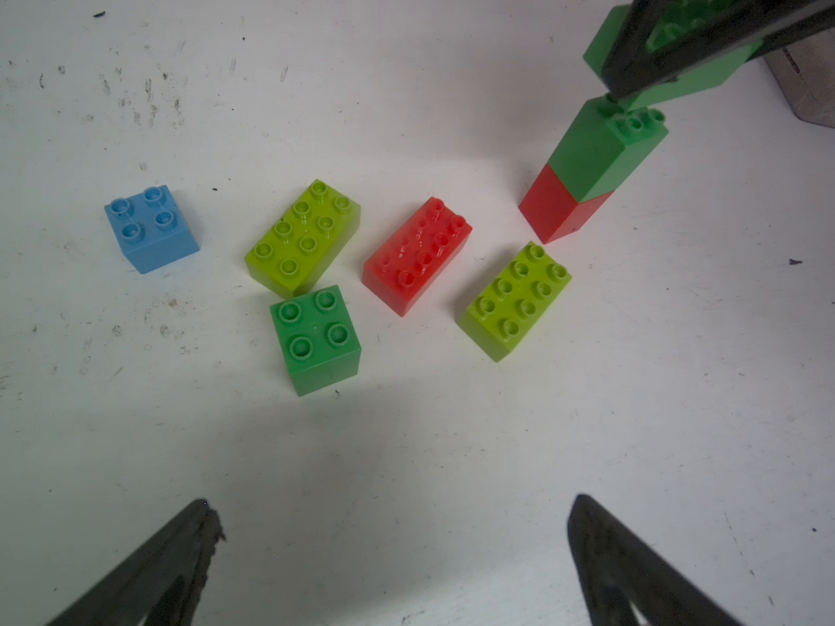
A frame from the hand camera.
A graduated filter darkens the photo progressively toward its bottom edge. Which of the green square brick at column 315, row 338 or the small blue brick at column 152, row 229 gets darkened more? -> the green square brick
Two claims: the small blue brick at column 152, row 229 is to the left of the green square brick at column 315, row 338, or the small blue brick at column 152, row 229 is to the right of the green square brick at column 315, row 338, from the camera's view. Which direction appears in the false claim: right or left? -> right
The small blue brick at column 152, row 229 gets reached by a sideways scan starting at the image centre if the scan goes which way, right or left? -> left
